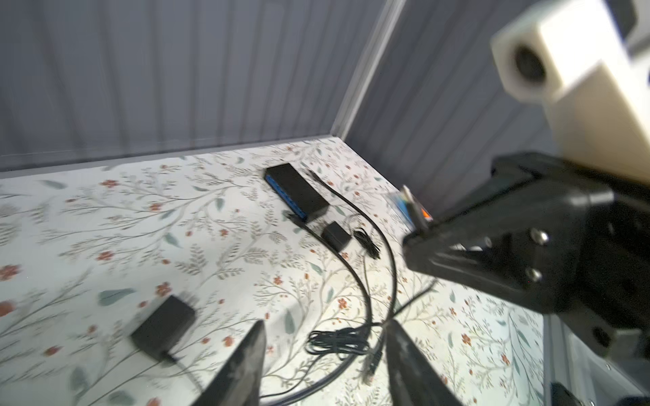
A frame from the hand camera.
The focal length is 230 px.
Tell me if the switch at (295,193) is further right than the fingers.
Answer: no
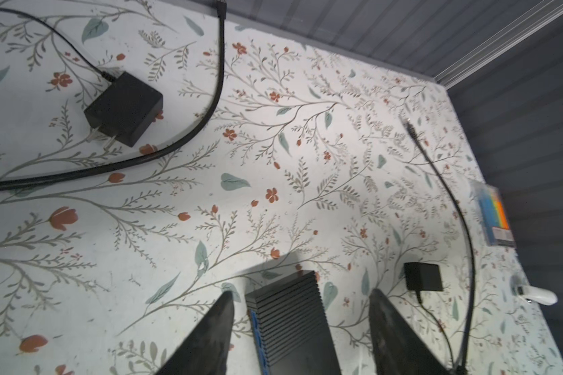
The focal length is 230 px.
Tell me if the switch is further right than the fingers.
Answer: no
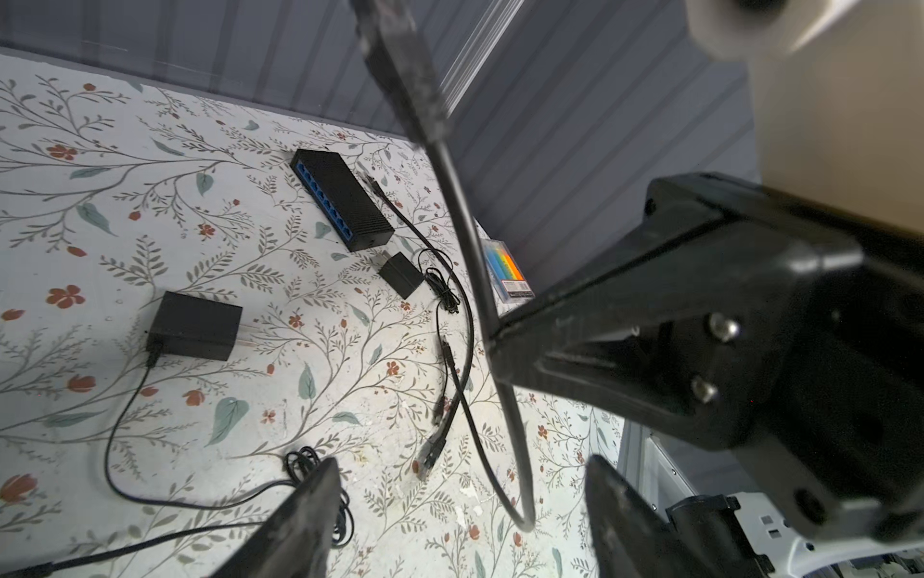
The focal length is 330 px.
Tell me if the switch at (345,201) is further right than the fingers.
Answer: no
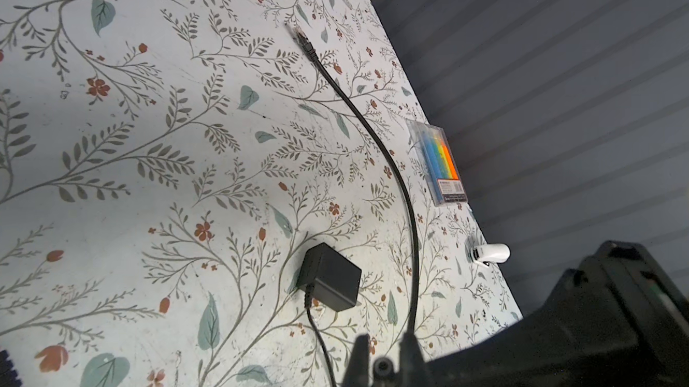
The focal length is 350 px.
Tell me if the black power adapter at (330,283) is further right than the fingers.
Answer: no
